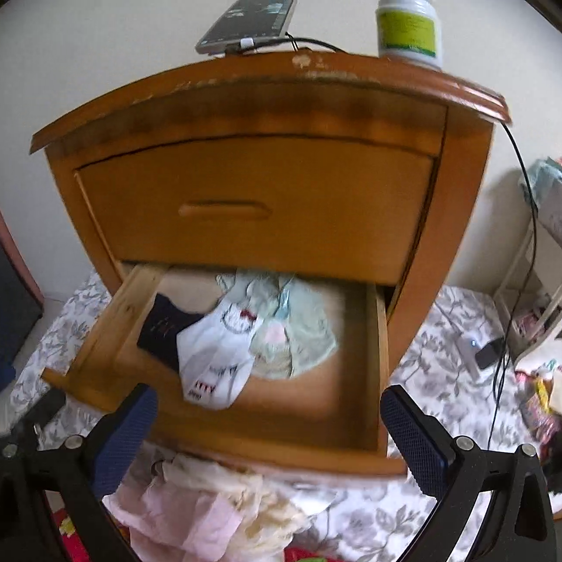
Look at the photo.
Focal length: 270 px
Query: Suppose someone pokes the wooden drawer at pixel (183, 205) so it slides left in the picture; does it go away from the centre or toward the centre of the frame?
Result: away from the centre
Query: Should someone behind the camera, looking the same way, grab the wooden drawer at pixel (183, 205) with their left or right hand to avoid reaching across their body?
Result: left
